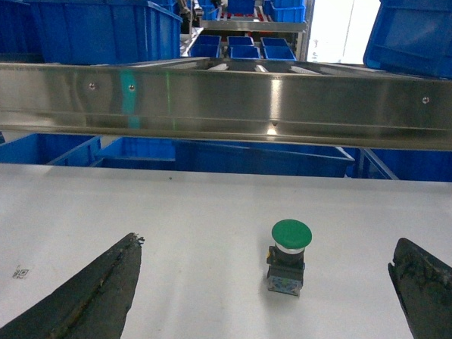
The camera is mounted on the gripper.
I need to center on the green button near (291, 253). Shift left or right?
Right

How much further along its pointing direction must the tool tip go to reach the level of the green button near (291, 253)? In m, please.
About 0.143 metres

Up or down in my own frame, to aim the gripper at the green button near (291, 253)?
Down

